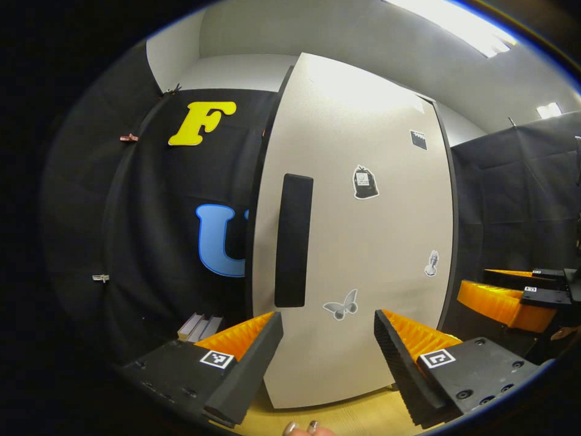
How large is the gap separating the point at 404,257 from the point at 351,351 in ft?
0.697

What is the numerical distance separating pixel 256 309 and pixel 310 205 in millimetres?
197

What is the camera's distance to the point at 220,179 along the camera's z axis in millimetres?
767

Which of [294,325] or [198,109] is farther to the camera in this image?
[198,109]

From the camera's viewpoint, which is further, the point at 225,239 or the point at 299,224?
the point at 225,239

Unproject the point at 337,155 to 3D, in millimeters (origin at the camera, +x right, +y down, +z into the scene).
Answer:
(73, -116, 294)

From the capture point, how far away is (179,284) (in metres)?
0.677

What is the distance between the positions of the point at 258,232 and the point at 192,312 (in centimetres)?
69.0

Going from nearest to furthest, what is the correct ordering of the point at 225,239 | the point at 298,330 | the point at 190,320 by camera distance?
the point at 298,330
the point at 190,320
the point at 225,239

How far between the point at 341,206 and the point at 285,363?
12.46 inches

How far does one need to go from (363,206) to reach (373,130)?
170 millimetres

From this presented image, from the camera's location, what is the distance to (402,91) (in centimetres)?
33.3

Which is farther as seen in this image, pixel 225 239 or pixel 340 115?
pixel 225 239

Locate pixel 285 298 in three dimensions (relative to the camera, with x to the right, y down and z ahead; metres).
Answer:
(-0.011, 0.132, 0.265)

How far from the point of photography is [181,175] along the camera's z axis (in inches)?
29.24

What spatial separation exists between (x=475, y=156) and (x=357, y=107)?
122.0 cm

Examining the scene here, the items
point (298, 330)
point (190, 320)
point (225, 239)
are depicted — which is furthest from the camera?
point (225, 239)

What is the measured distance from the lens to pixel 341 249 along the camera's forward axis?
274 mm

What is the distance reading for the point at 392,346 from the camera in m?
0.082

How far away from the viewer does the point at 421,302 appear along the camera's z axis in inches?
10.28

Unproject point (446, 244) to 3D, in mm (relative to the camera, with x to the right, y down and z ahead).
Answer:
(288, 58, 276)

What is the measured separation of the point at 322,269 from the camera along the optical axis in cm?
27.0

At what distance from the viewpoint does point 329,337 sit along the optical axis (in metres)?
0.256
